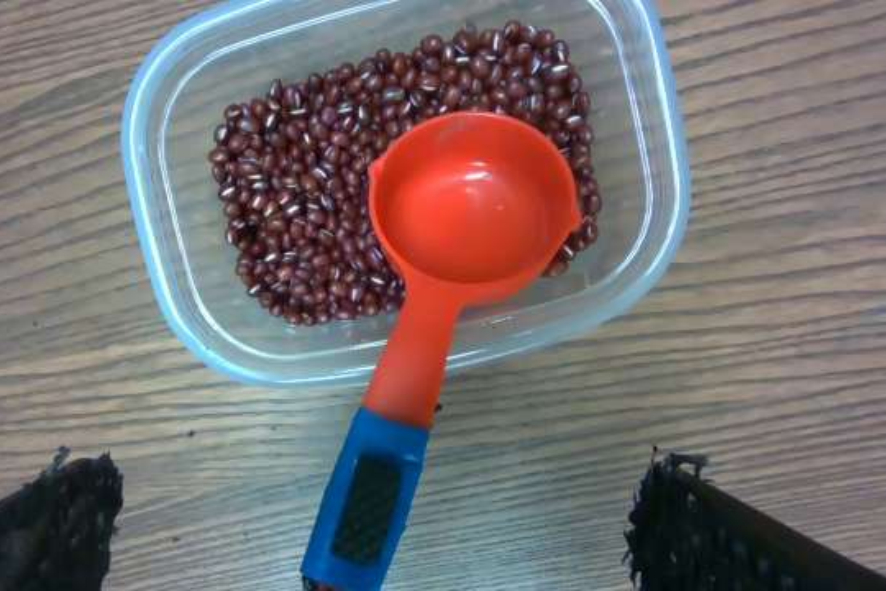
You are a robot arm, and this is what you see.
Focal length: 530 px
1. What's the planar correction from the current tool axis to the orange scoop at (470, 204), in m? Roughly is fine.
0.03 m right and 0.02 m up
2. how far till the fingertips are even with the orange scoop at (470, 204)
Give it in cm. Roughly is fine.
11 cm
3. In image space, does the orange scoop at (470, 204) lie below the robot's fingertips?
no
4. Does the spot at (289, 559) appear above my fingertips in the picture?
no
